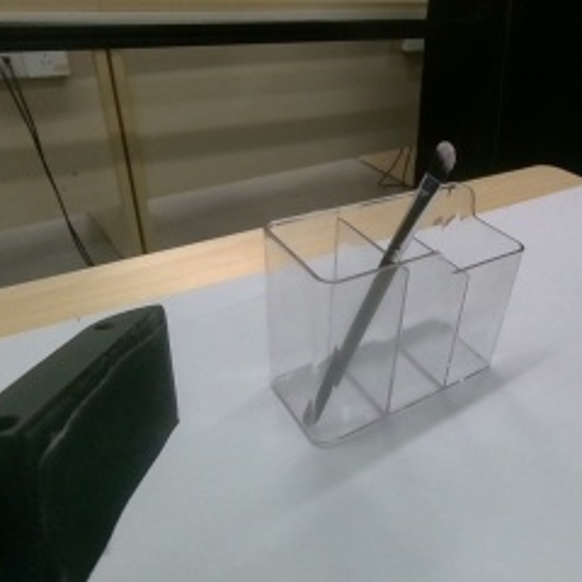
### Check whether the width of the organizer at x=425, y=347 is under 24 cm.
Yes.

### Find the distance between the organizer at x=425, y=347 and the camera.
27.0 cm.

